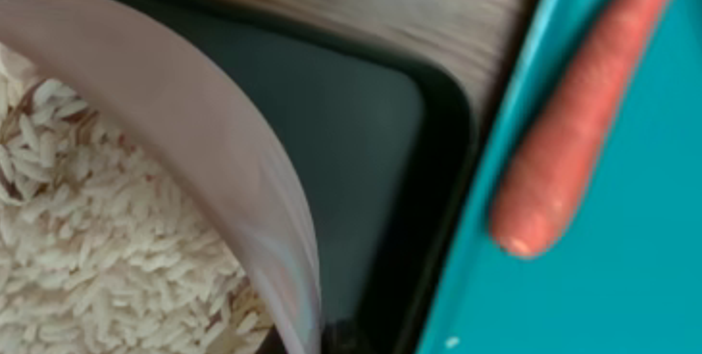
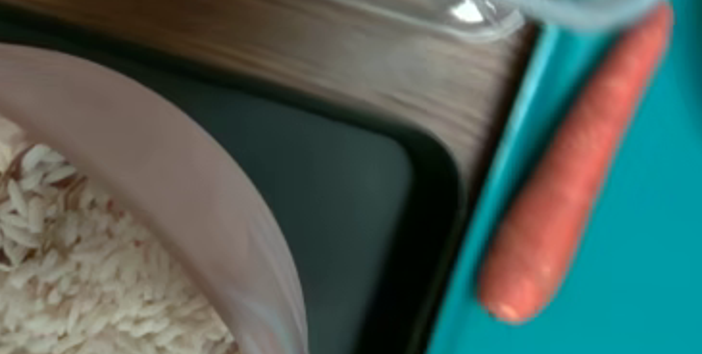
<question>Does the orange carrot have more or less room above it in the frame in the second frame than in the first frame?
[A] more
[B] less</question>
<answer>A</answer>
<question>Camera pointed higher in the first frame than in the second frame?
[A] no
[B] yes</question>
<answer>A</answer>
